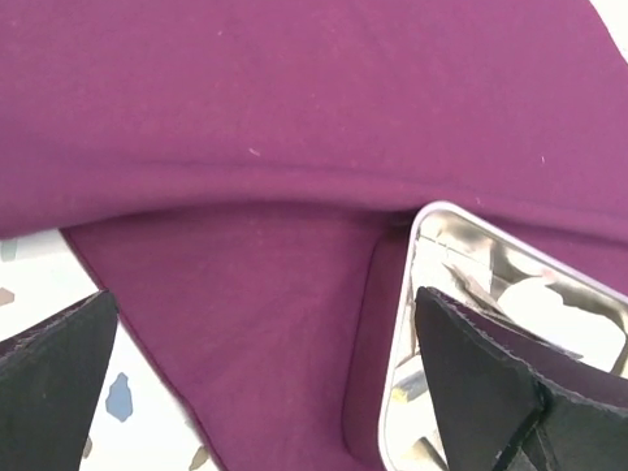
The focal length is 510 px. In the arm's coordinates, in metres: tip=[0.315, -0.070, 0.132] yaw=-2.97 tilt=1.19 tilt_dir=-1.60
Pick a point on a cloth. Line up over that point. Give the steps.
Cloth: pixel (217, 86)
Where the gripper would land: (163, 326)
Error right in the picture: about 0.020 m
Error up in the picture: about 0.140 m
Picture right, in the arm's axes = (cos(yaw), sin(yaw)) = (cos(-2.97), sin(-2.97)) = (-0.985, -0.171)
Picture up, in the arm's axes = (-sin(yaw), cos(yaw)) = (0.171, -0.985)
Move = error right * picture right + error up * picture up = 0.020 * (-0.985, -0.171) + 0.140 * (0.171, -0.985) = (0.004, -0.141) m
Target = tip + move = (0.315, -0.070) + (0.004, -0.141) = (0.319, -0.211) m
Length of the move = sqrt(0.004^2 + (-0.141)^2) = 0.141 m
Already lined up (within 0.02 m)? 0.141 >= 0.02, so no
